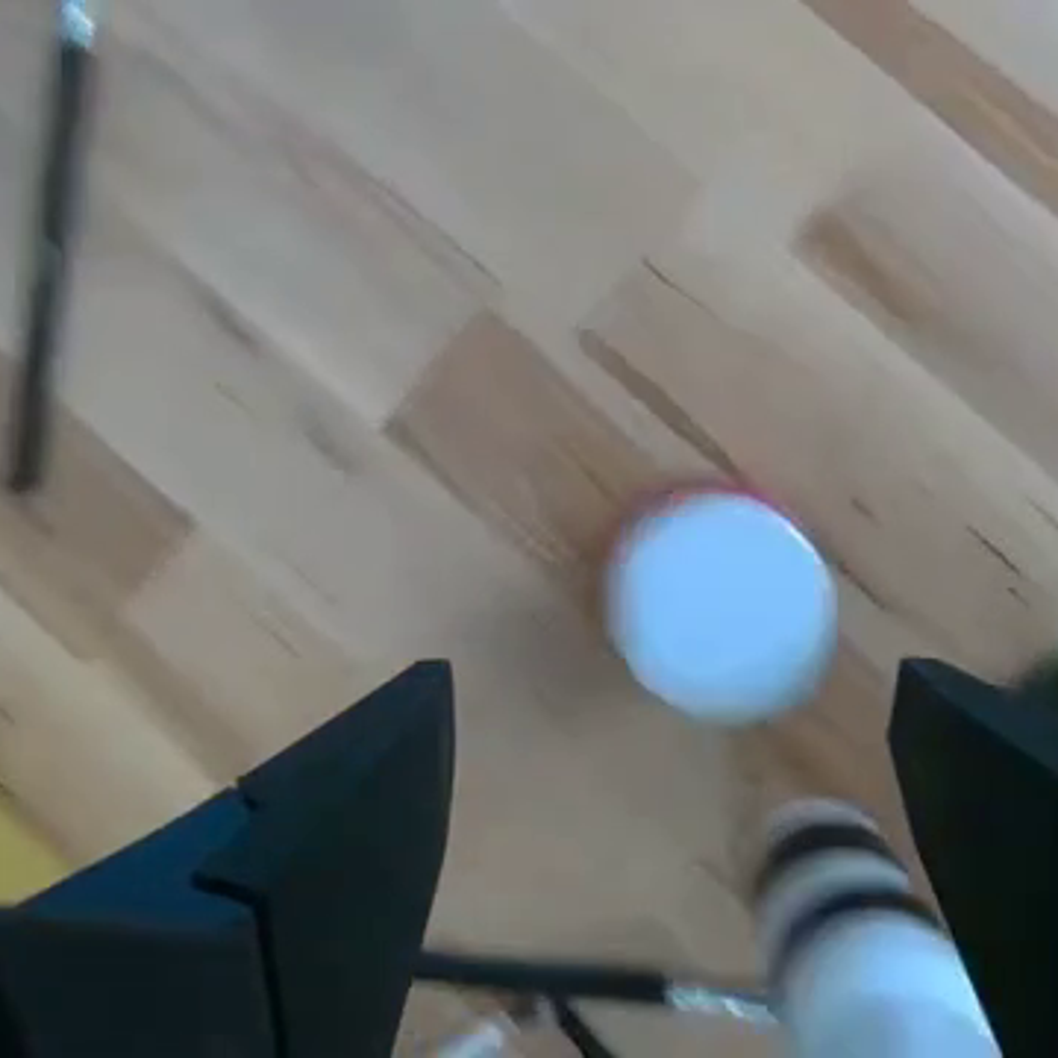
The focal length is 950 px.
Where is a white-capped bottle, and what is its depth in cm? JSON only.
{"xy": [721, 603], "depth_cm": 11.7}
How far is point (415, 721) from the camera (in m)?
0.086
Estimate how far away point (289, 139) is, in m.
0.221
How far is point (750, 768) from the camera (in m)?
0.219
